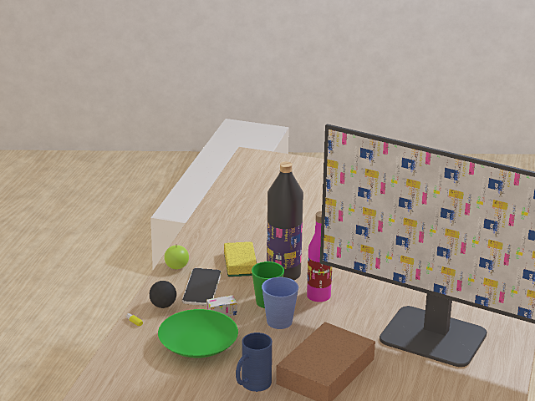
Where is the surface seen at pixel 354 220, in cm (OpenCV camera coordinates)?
(20.0, 4.5, 281.7)

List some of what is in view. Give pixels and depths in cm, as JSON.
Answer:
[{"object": "ball", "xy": [162, 294], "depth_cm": 291.2}, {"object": "bottle", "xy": [285, 222], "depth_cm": 297.6}]

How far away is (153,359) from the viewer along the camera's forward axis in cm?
277.2

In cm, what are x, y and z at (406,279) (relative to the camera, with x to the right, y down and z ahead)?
(32.2, 18.3, 282.0)

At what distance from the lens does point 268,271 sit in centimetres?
297.8

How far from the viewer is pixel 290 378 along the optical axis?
2665 millimetres

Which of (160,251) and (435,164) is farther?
(160,251)

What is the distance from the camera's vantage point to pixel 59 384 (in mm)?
3981

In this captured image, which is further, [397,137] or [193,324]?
[397,137]

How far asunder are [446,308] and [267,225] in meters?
0.50

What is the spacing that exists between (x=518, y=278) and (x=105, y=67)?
9.722ft

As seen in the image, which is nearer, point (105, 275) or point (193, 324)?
point (193, 324)

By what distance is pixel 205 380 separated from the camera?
2.71 metres

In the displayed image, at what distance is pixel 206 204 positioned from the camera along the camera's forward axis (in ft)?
11.17

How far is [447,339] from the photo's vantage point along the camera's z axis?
111.72 inches

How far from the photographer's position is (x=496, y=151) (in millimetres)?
5472

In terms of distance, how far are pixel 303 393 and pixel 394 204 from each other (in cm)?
46.9

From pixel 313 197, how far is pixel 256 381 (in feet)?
2.94
